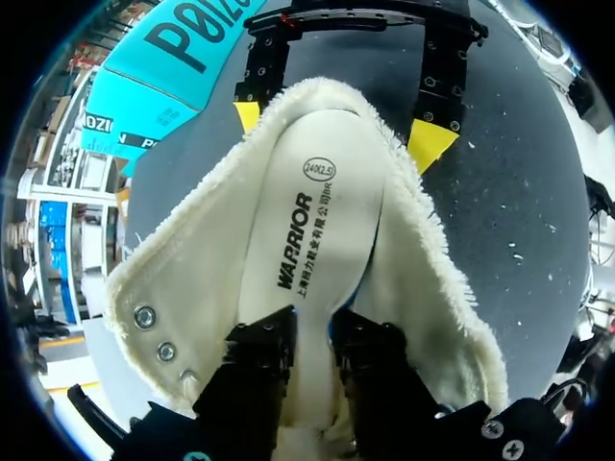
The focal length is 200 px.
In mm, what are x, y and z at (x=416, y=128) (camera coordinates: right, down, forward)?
(42, -44, 67)

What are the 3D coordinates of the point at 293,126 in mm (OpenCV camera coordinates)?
(-11, -58, 96)

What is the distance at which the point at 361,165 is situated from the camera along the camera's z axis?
0.088 metres

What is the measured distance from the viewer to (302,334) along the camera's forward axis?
0.099 metres

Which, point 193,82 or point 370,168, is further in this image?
point 193,82

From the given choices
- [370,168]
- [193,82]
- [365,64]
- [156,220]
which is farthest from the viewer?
[156,220]

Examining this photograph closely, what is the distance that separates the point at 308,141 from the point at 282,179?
24 mm

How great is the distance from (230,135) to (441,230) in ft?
0.594

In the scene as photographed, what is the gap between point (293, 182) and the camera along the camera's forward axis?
0.325 feet

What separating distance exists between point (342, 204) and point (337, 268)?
0.031m

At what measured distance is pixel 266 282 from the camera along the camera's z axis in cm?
10.2

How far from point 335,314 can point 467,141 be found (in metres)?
0.124

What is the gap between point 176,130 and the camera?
8.23 inches

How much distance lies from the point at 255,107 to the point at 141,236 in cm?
29.8

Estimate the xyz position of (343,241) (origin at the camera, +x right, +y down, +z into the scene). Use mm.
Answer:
(14, 2, 94)

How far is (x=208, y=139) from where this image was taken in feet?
0.566

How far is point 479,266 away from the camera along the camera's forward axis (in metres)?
0.083

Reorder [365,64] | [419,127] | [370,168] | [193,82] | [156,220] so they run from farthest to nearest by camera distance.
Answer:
1. [156,220]
2. [193,82]
3. [365,64]
4. [370,168]
5. [419,127]

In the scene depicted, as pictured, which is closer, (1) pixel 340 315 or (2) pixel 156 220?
(1) pixel 340 315

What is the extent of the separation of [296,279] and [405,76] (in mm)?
153

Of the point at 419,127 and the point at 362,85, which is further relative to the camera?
the point at 362,85

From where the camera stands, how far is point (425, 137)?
0.221 feet

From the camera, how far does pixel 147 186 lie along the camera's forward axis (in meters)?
0.239
